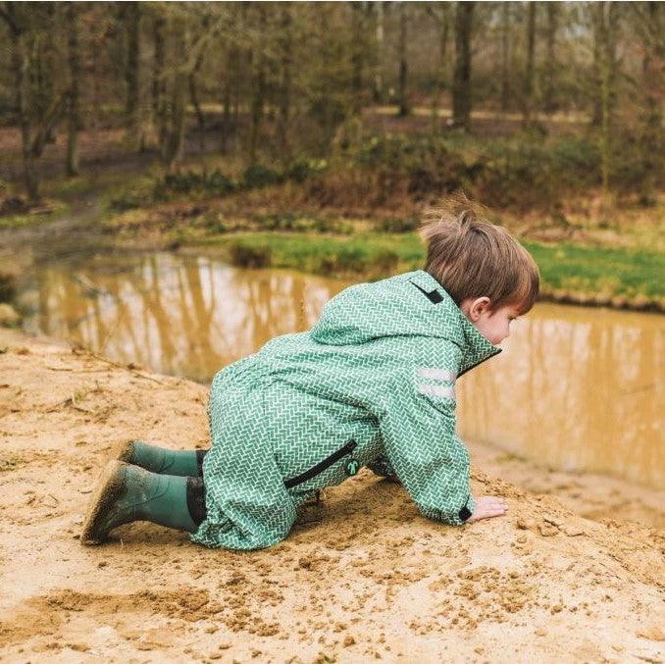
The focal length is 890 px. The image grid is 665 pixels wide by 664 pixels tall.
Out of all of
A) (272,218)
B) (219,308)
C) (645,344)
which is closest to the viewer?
(645,344)

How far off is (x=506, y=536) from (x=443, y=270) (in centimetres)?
99

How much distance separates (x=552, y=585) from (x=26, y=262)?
453 inches

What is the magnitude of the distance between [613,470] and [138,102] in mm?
20188

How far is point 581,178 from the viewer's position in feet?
52.5

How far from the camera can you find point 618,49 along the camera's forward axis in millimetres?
15375

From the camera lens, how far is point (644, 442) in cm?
624

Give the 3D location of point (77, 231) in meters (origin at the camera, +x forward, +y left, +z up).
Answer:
(15.49, 4.42, 1.74)

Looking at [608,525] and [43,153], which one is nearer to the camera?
[608,525]

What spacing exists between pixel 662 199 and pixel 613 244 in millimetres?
2936

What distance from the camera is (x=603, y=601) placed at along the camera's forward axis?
2.73 metres

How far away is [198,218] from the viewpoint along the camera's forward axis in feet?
52.3

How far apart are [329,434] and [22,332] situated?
6.56 m

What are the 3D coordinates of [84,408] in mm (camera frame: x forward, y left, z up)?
(4887, 1358, -419)

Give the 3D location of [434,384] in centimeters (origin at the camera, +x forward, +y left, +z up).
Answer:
(310, -36, -18)

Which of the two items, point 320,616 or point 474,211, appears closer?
point 320,616

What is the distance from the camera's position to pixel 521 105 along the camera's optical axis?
76.9 feet

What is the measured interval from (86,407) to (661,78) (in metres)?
12.2

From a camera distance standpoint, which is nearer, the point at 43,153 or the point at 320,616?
the point at 320,616

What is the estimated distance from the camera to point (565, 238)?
13.4 m

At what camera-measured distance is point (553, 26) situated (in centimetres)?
2084

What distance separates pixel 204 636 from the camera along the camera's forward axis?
259 cm

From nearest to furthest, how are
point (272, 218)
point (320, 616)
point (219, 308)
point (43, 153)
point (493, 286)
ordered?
point (320, 616) < point (493, 286) < point (219, 308) < point (272, 218) < point (43, 153)
